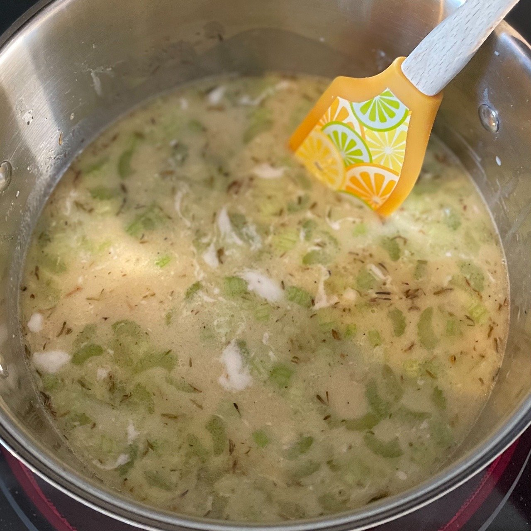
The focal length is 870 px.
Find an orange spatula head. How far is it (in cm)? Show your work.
Pixel: (368, 137)
Edge pixels: (322, 180), (418, 90)
Size in the image = sqrt((418 - 322)^2 + (180 - 90)^2) = 132 px
True size ≈ 6.0 cm
Depth = focal length * true size / size in the image = 870 * 6.0 / 132 = 39.5 cm
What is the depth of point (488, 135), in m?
0.40
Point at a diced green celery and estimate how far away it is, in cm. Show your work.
Pixel: (155, 361)
Edge pixels: (134, 366), (174, 358)
Size in the image = sqrt((174 - 134)^2 + (366 - 358)^2) = 41 px
True size ≈ 1.8 cm
Depth = focal length * true size / size in the image = 870 * 1.8 / 41 = 38.2 cm
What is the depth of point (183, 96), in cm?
43.6
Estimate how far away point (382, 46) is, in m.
0.40
